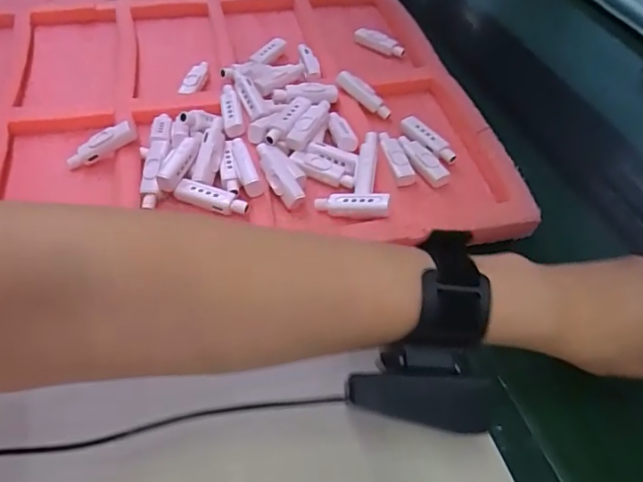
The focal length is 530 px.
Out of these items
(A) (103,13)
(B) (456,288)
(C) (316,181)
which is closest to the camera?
(B) (456,288)

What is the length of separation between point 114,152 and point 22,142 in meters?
0.084

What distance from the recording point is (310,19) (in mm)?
609

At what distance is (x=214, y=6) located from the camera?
564 mm

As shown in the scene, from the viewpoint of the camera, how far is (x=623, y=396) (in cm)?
33.6

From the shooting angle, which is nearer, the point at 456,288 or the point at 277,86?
the point at 456,288

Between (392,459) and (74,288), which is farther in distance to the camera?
(392,459)

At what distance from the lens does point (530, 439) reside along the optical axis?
0.308 metres

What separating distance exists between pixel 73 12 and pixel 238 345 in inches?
18.88

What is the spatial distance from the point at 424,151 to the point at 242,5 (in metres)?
0.285

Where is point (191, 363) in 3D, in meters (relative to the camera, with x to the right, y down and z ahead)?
(-0.055, 0.052, 0.223)

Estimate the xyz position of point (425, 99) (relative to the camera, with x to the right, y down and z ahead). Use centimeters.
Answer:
(9.8, -13.3, 49.6)

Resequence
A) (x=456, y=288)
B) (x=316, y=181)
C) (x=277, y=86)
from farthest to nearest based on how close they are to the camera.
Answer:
(x=277, y=86), (x=316, y=181), (x=456, y=288)

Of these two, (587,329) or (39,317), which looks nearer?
(39,317)

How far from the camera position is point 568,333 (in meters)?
0.264

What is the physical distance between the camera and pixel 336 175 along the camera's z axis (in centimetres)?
41.2

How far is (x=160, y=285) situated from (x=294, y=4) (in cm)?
48.3

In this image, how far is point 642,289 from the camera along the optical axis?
0.900 ft

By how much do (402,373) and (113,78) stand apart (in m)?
0.388

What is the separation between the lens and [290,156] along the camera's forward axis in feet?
1.374

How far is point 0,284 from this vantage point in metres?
0.173

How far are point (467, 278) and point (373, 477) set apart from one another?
117 mm

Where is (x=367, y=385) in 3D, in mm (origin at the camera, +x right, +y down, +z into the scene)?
(23, 71, 259)
